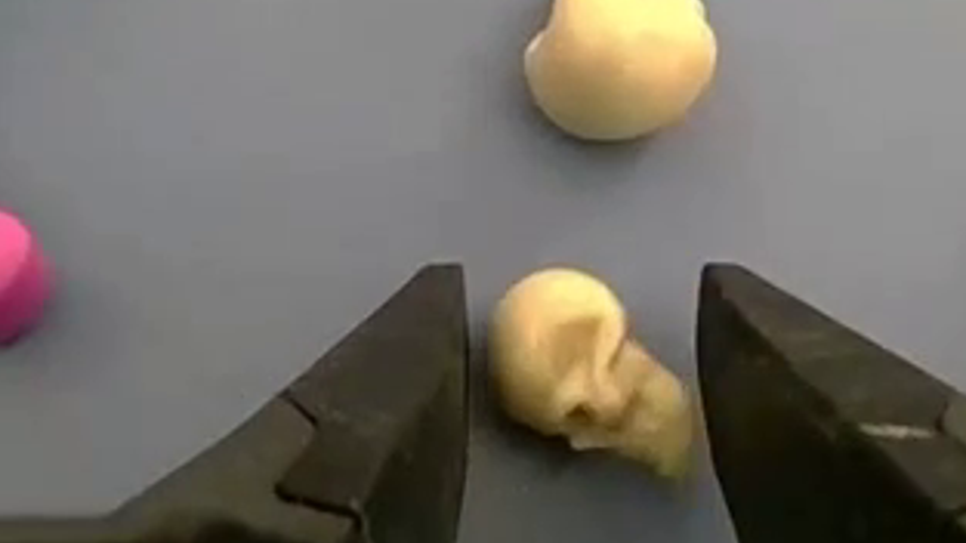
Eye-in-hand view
the cream skull trinket at (587, 374) grasp width: 2.2cm.
the cream skull trinket at (587, 374) depth: 10.2cm.
